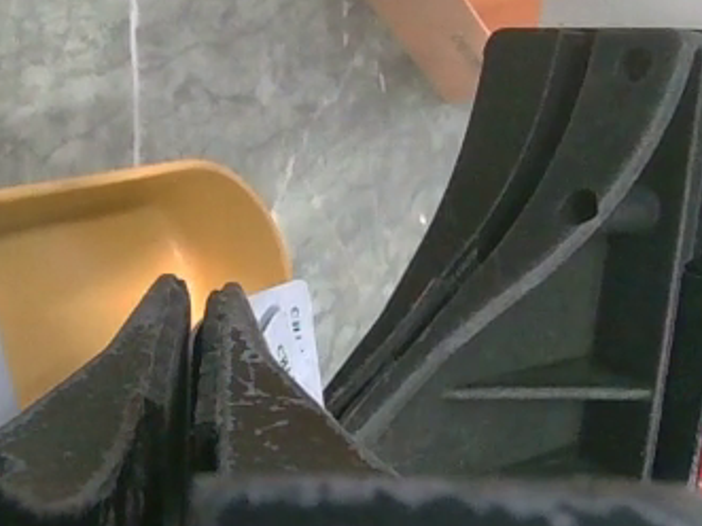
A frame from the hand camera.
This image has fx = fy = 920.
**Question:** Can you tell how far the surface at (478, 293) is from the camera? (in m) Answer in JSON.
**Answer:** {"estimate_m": 0.190}

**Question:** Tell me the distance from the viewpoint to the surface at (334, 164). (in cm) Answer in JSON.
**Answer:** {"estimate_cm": 38.4}

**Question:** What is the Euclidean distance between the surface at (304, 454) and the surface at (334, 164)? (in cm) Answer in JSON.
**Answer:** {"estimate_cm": 30.7}

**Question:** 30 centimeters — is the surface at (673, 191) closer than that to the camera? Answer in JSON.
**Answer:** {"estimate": true}

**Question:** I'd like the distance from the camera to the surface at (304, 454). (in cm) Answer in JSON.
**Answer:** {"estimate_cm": 8.3}

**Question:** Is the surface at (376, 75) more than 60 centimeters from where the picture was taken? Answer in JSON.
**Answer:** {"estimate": false}

